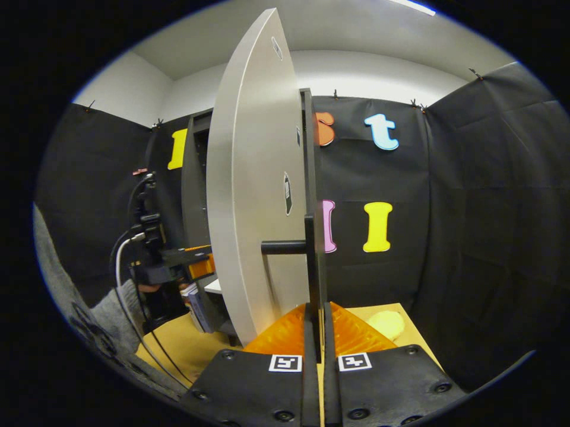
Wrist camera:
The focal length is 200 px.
Question: Range to the surface at (x=222, y=168)? Roughly is fine.
Answer: About 4 inches

Question: How far from the surface at (x=222, y=200) is the surface at (x=324, y=114)? Roughly is fine.
Answer: About 38 inches

Question: Distance from camera: which is greater, the surface at (x=342, y=267) or the surface at (x=206, y=340)?
Answer: The surface at (x=342, y=267)

Question: For this image, determine the depth of the surface at (x=359, y=246). Roughly is fine.
Answer: About 34 inches

Question: Let me know the depth of the surface at (x=170, y=162). Roughly is fine.
Answer: About 39 inches

Question: Of the surface at (x=222, y=200) and the surface at (x=324, y=114), which is a longer way from the camera?
Answer: The surface at (x=324, y=114)

Question: In the actual world, the surface at (x=222, y=168) is how far from the surface at (x=206, y=340)? Roughly is fine.
Answer: About 31 inches

